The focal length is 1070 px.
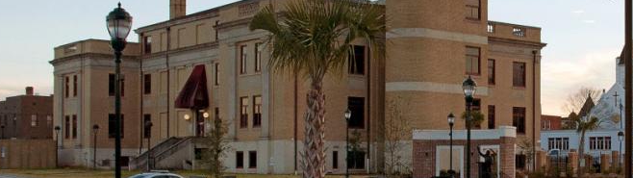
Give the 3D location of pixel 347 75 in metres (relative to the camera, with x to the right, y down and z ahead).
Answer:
(1.95, -0.83, 66.34)

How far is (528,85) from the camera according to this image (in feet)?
236

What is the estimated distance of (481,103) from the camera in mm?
67626

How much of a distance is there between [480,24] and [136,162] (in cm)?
2672

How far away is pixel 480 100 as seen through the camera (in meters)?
67.6

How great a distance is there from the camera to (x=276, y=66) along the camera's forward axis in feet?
72.7

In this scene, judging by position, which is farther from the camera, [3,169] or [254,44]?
[3,169]

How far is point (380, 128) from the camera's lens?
54.2 meters

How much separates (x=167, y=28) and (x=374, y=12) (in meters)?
62.0

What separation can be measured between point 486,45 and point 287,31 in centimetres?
4643

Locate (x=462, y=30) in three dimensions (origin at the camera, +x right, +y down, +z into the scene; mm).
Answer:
(8901, -3604, 65031)

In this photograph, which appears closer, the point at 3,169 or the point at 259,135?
the point at 259,135

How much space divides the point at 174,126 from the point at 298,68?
190 ft

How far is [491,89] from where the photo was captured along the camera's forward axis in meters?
69.1

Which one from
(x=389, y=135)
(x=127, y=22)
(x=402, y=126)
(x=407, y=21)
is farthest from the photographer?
(x=407, y=21)

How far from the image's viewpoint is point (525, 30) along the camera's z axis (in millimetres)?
72178

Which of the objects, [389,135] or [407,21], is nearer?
[389,135]

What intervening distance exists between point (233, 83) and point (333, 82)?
717 centimetres

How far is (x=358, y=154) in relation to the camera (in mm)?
66923

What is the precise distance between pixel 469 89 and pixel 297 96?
1291 inches

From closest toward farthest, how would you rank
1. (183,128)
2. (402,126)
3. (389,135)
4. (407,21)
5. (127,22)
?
(127,22) → (389,135) → (402,126) → (407,21) → (183,128)

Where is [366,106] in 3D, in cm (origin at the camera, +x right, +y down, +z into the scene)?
(314, 109, 6761)

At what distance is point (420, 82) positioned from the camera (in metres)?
63.4
